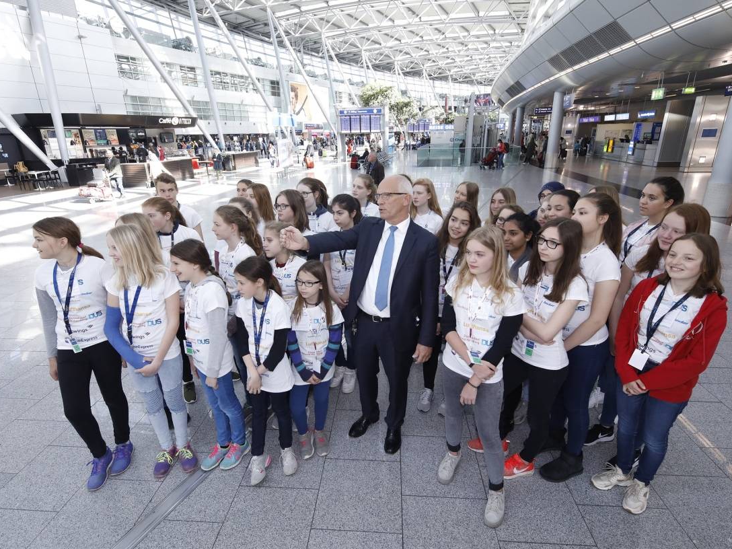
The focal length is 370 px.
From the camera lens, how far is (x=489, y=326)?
216 cm

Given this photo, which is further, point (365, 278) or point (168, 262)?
point (168, 262)

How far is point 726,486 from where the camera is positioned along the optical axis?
2.48m

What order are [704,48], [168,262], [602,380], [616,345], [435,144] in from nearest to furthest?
[616,345], [602,380], [168,262], [704,48], [435,144]

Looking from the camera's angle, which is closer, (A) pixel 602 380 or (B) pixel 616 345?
(B) pixel 616 345

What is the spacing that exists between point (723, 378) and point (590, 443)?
6.08 feet

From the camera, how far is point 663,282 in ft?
7.06

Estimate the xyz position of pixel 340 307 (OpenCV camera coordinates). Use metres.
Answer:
(-0.24, 0.31, 3.55)

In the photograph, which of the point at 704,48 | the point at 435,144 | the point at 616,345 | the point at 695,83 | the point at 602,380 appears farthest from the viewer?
the point at 435,144

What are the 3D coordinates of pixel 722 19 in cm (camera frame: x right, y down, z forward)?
(839, -601, 888)

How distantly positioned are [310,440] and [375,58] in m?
68.6

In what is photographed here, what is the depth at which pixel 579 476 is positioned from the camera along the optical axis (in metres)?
2.63

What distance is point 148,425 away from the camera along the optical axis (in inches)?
125

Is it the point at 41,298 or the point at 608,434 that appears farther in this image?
the point at 608,434

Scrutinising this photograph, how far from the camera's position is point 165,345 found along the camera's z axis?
2.46m

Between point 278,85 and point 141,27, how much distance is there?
50.8 ft

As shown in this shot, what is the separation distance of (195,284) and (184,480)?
141cm

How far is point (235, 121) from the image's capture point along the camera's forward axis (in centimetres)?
3668

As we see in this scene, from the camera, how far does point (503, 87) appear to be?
108 feet

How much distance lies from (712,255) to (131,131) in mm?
29227

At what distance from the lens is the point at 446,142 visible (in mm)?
27057

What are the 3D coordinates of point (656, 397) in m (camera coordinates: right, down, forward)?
(1.69, 0.72, 2.19)

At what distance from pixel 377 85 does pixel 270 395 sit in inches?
1835
